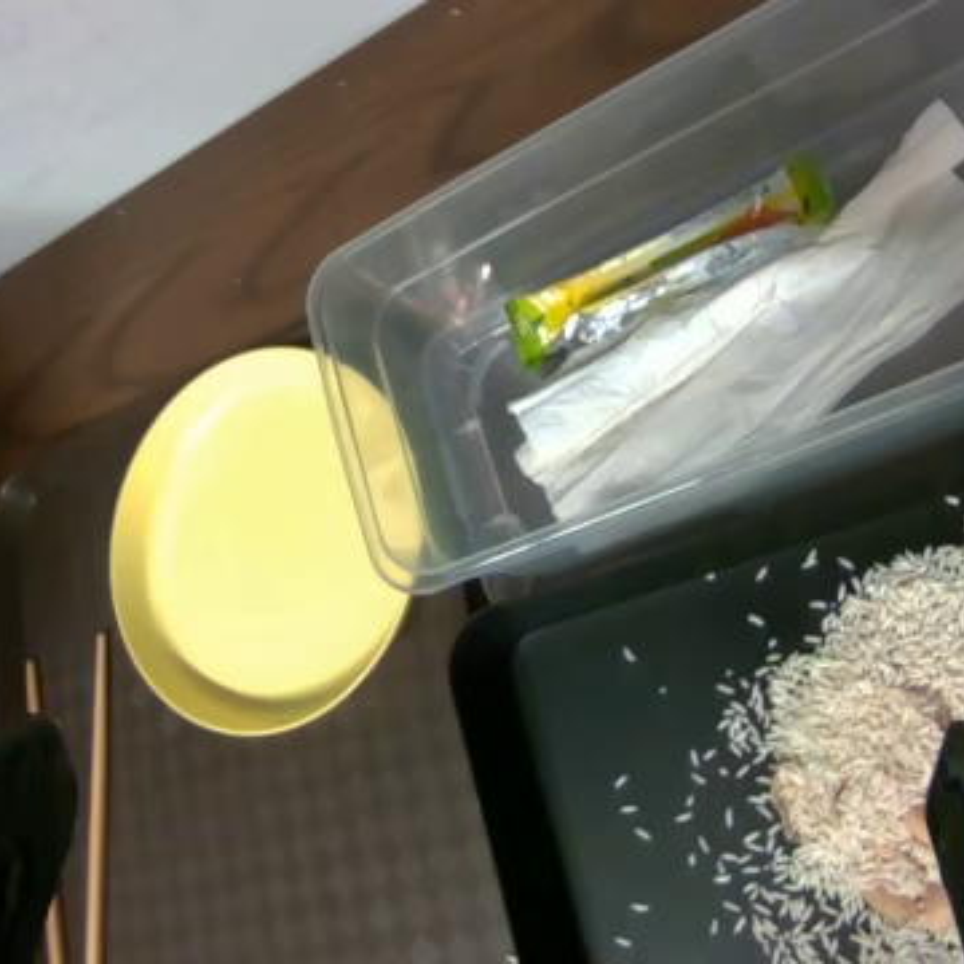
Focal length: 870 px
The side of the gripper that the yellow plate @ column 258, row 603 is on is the left.
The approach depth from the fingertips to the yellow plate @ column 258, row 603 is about 29.3 centimeters.
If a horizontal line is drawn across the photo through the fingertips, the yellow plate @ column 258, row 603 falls above it.
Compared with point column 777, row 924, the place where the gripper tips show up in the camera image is higher.
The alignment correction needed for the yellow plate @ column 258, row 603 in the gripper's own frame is 11.7 centimeters to the left and 16.4 centimeters down.
